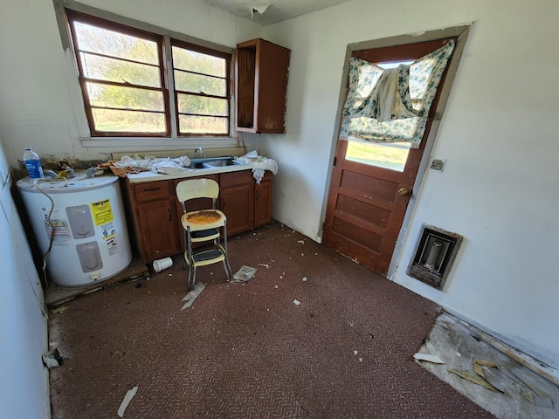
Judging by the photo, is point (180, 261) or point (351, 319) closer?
point (351, 319)

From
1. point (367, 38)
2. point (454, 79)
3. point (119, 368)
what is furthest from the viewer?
point (367, 38)

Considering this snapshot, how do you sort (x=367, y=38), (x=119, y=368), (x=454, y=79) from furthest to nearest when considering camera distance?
(x=367, y=38) > (x=454, y=79) > (x=119, y=368)

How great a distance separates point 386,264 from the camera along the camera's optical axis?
7.77 ft

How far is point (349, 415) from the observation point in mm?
1269

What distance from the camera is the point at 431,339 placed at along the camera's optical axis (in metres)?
1.77

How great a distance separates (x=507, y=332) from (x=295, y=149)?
8.54ft

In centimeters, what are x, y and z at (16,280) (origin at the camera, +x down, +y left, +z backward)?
(37, 138, -121)

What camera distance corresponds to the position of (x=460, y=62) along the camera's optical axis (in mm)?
1660

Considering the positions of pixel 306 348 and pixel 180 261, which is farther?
pixel 180 261

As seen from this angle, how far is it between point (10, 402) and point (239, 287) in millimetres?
1452

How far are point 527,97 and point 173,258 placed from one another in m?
3.14

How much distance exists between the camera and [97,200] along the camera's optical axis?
1810mm

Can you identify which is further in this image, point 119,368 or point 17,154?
point 17,154

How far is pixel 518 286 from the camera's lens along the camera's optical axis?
1.67 meters

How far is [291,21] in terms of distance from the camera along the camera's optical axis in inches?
104

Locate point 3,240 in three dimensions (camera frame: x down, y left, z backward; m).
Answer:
(0.16, 1.41, -1.18)

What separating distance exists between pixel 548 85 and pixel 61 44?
350cm

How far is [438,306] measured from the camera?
2.06 m

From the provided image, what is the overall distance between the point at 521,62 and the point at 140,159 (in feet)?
10.4

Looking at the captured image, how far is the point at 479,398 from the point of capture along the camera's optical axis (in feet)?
4.57

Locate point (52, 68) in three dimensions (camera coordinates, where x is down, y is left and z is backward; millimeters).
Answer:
(-1159, 1863, -1896)

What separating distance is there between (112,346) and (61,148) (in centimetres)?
176
